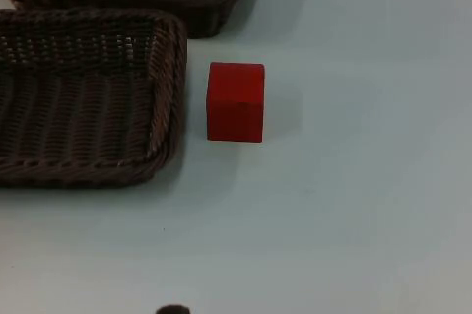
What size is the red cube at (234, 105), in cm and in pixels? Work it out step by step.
True size ≈ 6.6 cm
Edge pixels: (233, 141), (236, 63)
Size in the image = sqrt((236 - 233)^2 + (141 - 63)^2) = 78 px
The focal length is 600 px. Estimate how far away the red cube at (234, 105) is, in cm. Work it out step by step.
Depth = focal length * true size / size in the image = 600 * 6.6 / 78 = 50.8 cm
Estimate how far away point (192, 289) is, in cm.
43.0
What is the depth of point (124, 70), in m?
0.566
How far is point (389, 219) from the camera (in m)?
0.467
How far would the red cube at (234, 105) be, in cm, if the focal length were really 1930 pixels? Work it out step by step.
Depth = focal length * true size / size in the image = 1930 * 6.6 / 78 = 163.3 cm
